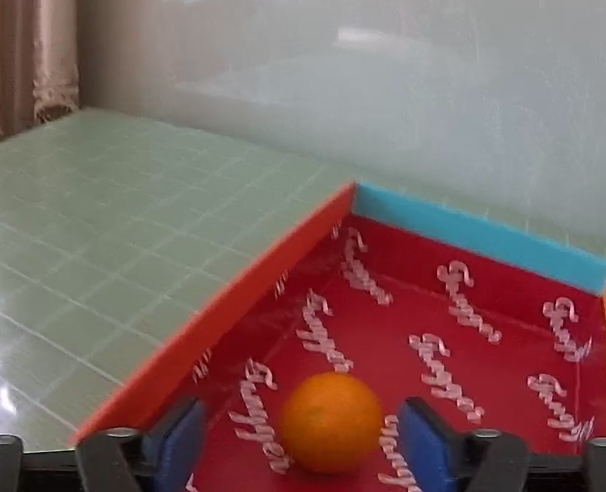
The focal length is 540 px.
From the camera, how far is the red box at pixel (478, 313)?
12.4 in

Find the real distance, not the image one, between the mandarin at pixel (332, 421) and pixel (154, 277).
6.4 in

So is pixel (462, 24) further from the camera than 22 in, would you say? Reply YES or NO.
NO

How far off is the red box at pixel (478, 313) from pixel (330, 90)?
11.8 in

Who is nearer to the camera, pixel (331, 240) or the mandarin at pixel (332, 421)?
the mandarin at pixel (332, 421)

Say the depth of pixel (330, 90).
20.7 in

